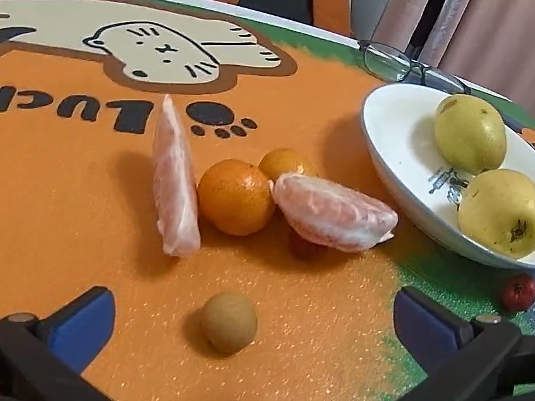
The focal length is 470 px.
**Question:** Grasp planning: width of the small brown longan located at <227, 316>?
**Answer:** Approx. 2.5 cm.

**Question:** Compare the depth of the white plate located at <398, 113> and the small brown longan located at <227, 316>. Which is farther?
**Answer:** The white plate.

